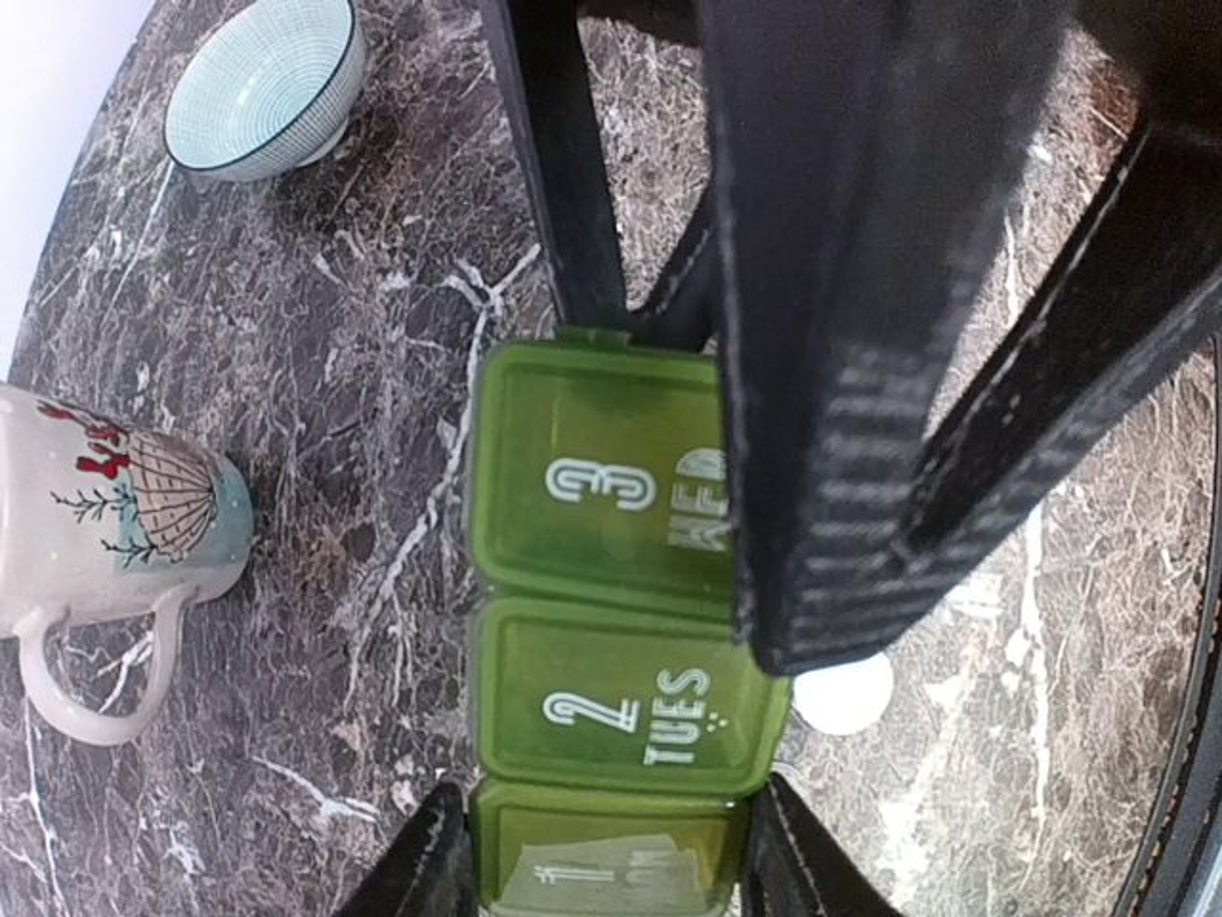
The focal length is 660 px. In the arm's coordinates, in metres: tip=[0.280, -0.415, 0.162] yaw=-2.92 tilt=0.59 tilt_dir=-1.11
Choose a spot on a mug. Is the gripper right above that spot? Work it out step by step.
Mug: at (125, 524)
Spot straight below the gripper: (610, 808)
Gap right in the picture: about -0.181 m
Gap up in the picture: about 0.049 m
Picture right, in the arm's axes = (cos(yaw), sin(yaw)) = (cos(-2.92), sin(-2.92)) = (-0.976, -0.220)
Picture up, in the arm's axes = (-sin(yaw), cos(yaw)) = (0.220, -0.976)
Move = gap right * picture right + gap up * picture up = -0.181 * (-0.976, -0.220) + 0.049 * (0.220, -0.976) = (0.187, -0.008) m
Target = tip + move = (0.280, -0.415) + (0.187, -0.008) = (0.467, -0.423) m
Distance to move = sqrt(0.187^2 + (-0.008)^2) = 0.187 m
Lined up (within 0.02 m)? 0.187 >= 0.02, so no
